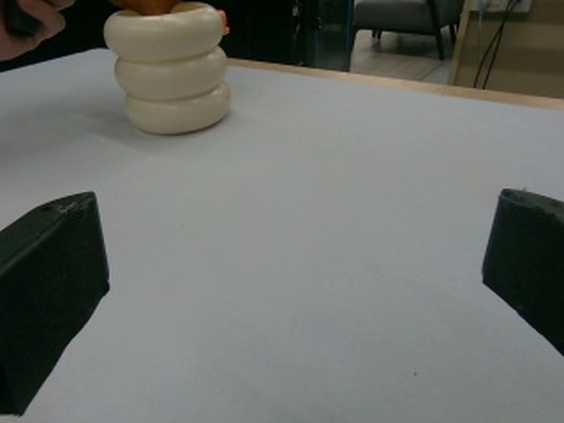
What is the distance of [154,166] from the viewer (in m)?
0.305

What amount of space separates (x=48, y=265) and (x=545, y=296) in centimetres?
9.6

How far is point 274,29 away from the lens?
1566 millimetres

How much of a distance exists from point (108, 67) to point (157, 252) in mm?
476

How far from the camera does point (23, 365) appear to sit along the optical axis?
62 mm

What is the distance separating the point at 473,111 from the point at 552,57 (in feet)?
3.974

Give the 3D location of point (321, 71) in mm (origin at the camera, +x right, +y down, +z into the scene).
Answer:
(58, -206, 565)

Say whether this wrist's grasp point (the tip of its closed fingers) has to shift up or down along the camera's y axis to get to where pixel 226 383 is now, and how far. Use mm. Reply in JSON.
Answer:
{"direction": "down", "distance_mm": 62}

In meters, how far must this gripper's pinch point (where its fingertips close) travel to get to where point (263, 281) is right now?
0.090

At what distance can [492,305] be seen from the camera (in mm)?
178

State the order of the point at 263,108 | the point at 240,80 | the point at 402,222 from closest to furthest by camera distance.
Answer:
the point at 402,222, the point at 263,108, the point at 240,80

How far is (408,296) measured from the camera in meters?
0.184

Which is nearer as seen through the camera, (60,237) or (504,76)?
(60,237)

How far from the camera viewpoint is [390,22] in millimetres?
3102

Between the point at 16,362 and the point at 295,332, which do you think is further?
the point at 295,332

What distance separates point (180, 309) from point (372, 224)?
120 mm

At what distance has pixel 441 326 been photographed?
17.0 cm

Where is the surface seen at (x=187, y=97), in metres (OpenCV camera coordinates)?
(-0.085, -0.102, 0.339)

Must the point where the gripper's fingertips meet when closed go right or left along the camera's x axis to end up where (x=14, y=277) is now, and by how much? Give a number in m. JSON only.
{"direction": "left", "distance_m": 0.047}

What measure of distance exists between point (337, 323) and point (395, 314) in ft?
0.089

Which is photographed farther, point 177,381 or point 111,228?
point 111,228

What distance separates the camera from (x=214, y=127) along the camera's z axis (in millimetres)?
368

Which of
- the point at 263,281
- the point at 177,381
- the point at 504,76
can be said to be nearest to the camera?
the point at 177,381

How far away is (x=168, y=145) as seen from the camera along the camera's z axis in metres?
0.338

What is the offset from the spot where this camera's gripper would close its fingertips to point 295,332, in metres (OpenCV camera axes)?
(0.001, 0.047, 0.058)

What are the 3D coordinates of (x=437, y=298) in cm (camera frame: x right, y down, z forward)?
(7.3, 4.1, 18.3)

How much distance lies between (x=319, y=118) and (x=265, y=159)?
3.73 inches
